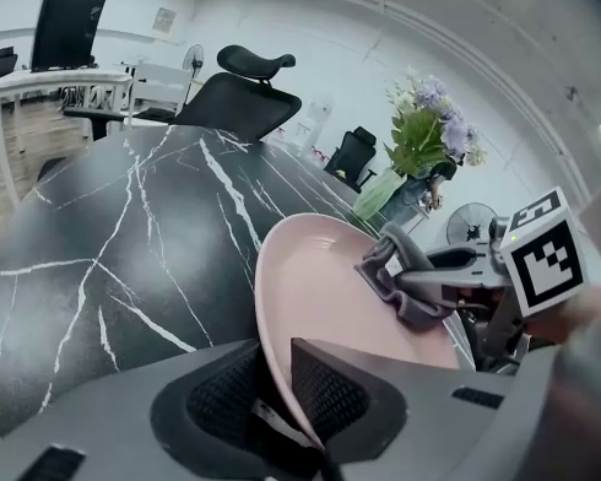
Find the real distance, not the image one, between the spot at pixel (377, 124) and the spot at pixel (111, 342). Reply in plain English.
The distance is about 306.1 centimeters.
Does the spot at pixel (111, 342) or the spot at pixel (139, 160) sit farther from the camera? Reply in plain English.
The spot at pixel (139, 160) is further.
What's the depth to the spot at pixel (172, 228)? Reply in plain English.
Somewhere near 13.3 centimeters.
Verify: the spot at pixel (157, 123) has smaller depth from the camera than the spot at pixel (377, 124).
yes
